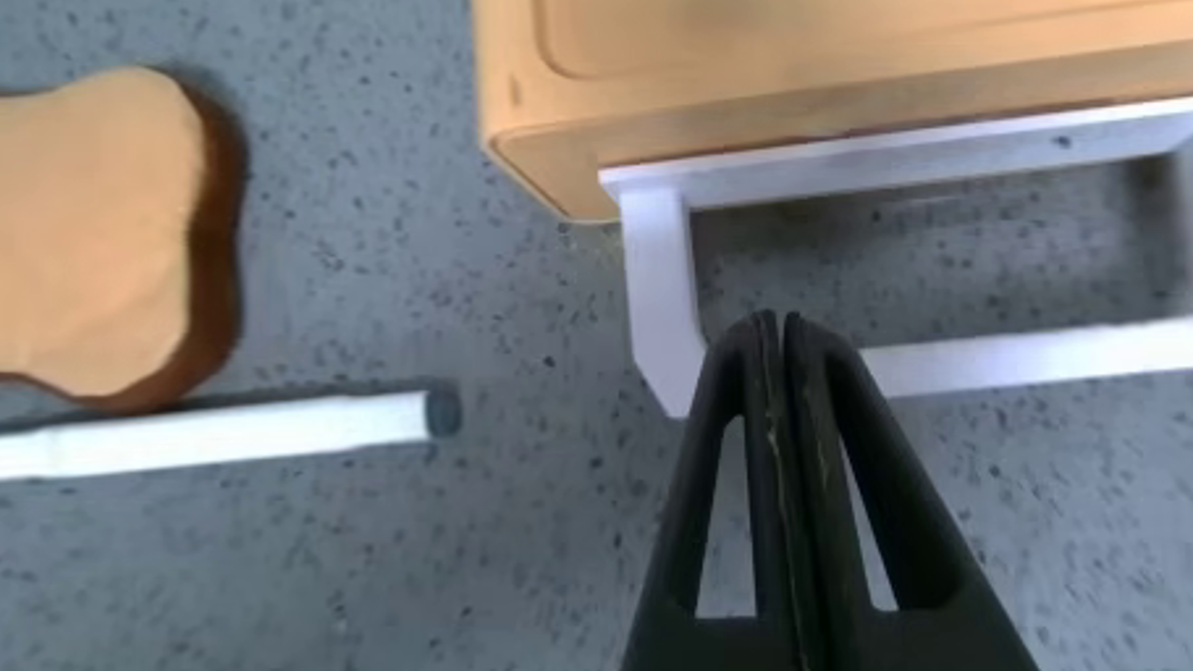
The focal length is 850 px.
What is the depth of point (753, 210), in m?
0.237
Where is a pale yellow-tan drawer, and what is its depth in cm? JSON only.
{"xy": [934, 32], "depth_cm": 15.7}
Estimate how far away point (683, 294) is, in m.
0.195
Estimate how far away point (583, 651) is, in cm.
23.4
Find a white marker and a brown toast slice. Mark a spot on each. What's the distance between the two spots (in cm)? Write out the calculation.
White marker: pixel (200, 433), depth ≈ 23.5 cm
Brown toast slice: pixel (43, 268), depth ≈ 23.4 cm
Offset across the image ≈ 6.4 cm
Depth offset = 23.5 - 23.4 = 0.1 cm
Straight-line distance = √(offset across the image² + depth offset²) = √(6.4² + 0.1²) = 6.4 cm
